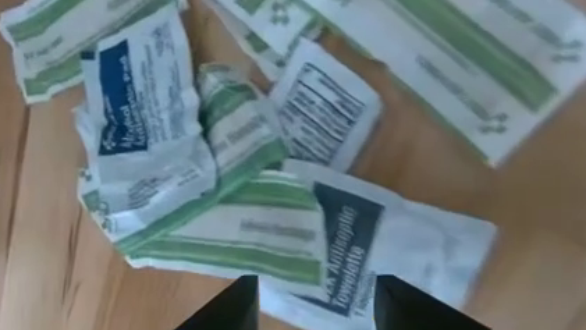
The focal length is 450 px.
Q1. Based on this camera view, which vertical direction (up or down) moves the gripper toward the green-and-white strip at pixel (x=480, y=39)?
A1. Up

Q2. To head to the white packet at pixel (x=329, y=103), should the green-and-white strip move down or up in the image?
A2. Down

Q3. Taking the white packet as reference, does the green-and-white strip lie to the right or left of it in the picture?
A3. Right

Q4. would the gripper's fingertips end up short of the white packet after going 0.015 meters forward? Answer yes or no.
A4. Yes

Q5. Would the fingertips end up short of the green-and-white strip if the gripper moved forward exactly 0.04 meters? Answer yes or no.
A5. No

